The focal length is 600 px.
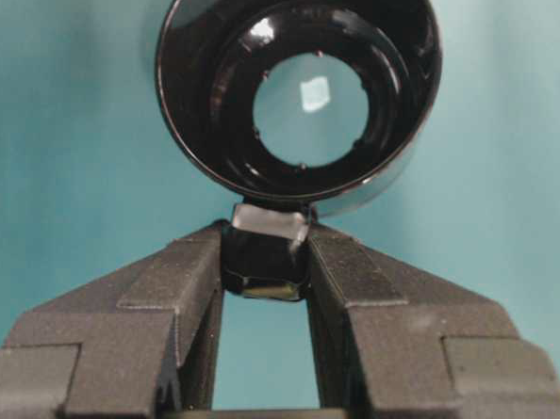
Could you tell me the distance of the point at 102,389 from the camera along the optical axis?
7.4cm

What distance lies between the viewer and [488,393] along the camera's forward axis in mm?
76

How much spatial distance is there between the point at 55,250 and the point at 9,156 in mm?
47

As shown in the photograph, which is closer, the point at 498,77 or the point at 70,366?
the point at 70,366

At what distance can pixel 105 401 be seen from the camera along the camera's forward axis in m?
0.07

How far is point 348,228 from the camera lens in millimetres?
240

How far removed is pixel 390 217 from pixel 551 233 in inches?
2.45

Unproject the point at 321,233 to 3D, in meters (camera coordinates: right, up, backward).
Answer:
(0.010, -0.006, -0.146)

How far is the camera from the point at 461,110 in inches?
9.65

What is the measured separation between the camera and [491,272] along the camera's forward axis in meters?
0.23

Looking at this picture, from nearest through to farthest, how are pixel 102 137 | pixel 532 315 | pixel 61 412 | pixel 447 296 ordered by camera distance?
pixel 61 412 → pixel 447 296 → pixel 532 315 → pixel 102 137

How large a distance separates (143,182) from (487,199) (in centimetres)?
13.9

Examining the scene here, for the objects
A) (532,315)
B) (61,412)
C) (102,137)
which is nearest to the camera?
(61,412)

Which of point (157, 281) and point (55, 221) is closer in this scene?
point (157, 281)

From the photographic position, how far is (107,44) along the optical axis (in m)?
0.26

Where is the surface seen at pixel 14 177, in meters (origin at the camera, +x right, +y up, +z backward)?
(-0.113, 0.014, -0.252)

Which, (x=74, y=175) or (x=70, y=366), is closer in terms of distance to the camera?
(x=70, y=366)

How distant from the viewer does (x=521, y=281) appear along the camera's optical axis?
0.23 meters

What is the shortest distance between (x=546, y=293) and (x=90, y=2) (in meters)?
0.23

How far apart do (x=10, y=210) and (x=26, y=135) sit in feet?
0.11

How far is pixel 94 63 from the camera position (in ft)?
0.85

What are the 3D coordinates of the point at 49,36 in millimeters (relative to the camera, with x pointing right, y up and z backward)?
(-102, 77, -263)

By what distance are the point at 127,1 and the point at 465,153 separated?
159 millimetres
